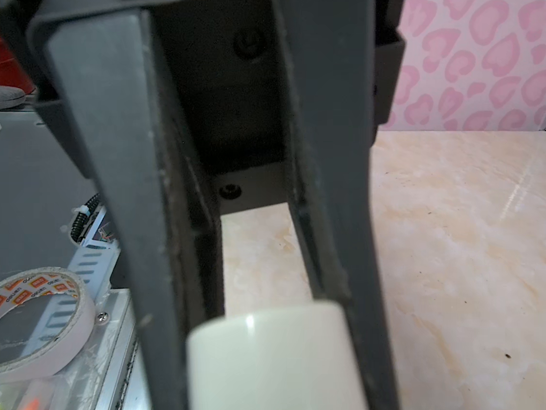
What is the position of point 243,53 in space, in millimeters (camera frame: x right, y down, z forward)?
(-7, -34, 78)

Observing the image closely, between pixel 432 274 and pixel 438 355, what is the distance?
0.09 metres

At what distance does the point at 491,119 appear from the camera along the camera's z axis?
69.7cm

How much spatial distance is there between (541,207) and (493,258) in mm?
151

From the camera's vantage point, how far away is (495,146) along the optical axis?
1.852 feet

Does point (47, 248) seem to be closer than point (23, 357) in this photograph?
No

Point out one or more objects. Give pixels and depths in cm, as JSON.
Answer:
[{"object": "table", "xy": [518, 190], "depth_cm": 46.0}]

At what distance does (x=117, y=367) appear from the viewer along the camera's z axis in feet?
0.84

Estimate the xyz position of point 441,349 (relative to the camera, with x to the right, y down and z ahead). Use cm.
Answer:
(14.5, 11.6, 27.5)

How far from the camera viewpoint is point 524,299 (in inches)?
12.45

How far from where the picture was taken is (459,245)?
0.37m

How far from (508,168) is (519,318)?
30.2 centimetres

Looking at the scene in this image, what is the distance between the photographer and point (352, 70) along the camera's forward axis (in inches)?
2.33

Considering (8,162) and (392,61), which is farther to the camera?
(8,162)

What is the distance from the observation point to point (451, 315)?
301mm

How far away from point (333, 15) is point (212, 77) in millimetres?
33

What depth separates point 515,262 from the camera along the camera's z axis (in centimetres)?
35.4

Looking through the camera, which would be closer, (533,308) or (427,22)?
(533,308)
